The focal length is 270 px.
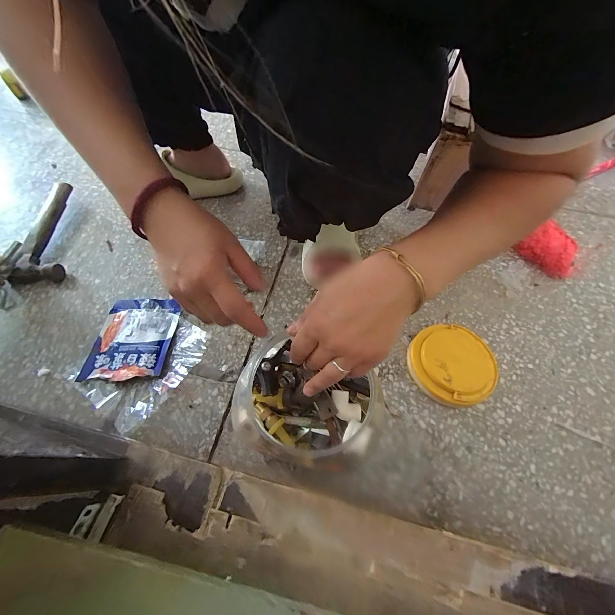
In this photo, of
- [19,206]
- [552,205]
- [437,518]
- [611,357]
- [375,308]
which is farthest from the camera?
[19,206]

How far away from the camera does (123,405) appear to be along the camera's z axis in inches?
14.25

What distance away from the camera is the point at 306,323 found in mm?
240

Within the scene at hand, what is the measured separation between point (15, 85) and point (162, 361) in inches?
38.05

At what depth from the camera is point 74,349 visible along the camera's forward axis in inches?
15.77

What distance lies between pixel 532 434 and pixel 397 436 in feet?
0.60

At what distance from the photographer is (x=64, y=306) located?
436mm

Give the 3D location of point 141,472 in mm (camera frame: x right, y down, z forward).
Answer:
(-137, 136, 224)

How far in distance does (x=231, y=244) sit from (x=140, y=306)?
27.5 cm

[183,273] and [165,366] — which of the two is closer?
[183,273]

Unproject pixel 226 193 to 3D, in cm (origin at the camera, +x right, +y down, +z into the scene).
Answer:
(-17.5, -24.8, 59.2)

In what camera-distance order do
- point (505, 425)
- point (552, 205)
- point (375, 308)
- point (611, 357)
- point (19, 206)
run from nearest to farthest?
point (375, 308) < point (552, 205) < point (505, 425) < point (611, 357) < point (19, 206)

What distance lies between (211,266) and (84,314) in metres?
0.35

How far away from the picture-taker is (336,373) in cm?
24.1

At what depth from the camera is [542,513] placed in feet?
1.06

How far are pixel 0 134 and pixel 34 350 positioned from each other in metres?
0.68

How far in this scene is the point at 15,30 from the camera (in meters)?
0.19

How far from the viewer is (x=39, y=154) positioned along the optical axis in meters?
0.64

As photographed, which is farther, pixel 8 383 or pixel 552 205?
pixel 8 383

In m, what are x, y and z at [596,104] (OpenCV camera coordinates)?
(0.184, -0.129, 0.174)

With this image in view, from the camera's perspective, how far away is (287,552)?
0.20 m

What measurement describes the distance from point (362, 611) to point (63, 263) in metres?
0.61

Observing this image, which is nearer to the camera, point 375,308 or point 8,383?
point 375,308
